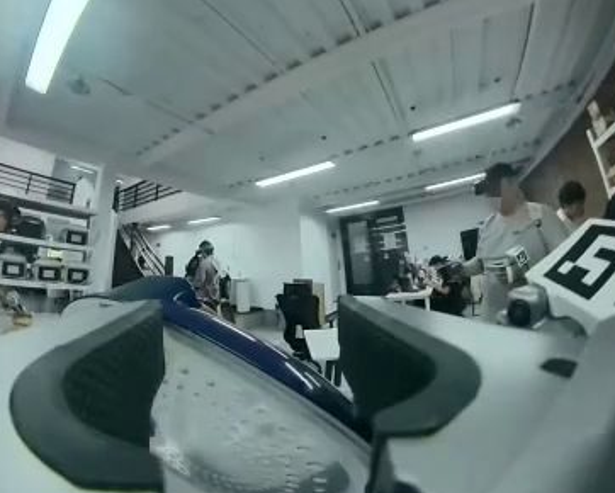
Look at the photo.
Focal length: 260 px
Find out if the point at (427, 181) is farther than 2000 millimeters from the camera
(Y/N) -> Y
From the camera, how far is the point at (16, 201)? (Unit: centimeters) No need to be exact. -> 157 centimeters
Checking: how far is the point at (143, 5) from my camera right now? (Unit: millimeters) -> 944 millimeters
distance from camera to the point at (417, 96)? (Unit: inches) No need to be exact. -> 95 inches
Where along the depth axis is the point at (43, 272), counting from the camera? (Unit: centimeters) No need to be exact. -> 182 centimeters
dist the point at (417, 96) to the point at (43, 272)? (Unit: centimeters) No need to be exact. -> 437 centimeters
